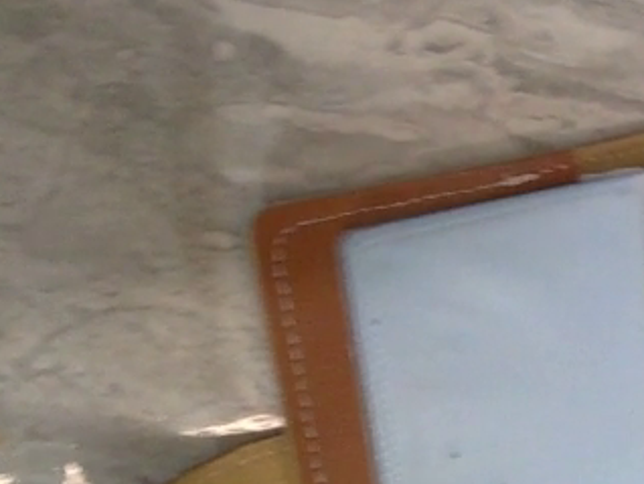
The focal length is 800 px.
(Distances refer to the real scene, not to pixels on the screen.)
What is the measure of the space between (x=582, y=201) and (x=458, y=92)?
2.9cm

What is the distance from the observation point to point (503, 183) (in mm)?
137

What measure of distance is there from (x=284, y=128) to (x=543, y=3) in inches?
1.93

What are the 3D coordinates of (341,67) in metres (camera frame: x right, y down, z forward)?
(0.003, -0.028, 0.130)

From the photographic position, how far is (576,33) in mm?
135

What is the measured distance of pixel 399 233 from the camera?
0.133 m

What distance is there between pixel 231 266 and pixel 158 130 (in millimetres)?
25

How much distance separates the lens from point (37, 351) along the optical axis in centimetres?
13.3

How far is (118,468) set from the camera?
14.0 cm

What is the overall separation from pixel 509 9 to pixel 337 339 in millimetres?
63

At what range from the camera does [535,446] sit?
14.4cm

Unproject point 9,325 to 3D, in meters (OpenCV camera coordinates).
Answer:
(-0.050, 0.013, 0.131)

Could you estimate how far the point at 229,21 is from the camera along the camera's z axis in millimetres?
125

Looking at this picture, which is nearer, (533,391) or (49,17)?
(49,17)

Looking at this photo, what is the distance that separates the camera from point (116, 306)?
0.437ft

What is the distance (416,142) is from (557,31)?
0.103 feet

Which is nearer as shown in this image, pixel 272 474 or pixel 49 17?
pixel 49 17

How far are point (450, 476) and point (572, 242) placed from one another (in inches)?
1.90

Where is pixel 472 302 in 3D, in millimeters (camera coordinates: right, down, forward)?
(26, 11, 137)

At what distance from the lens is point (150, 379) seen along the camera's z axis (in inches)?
5.40
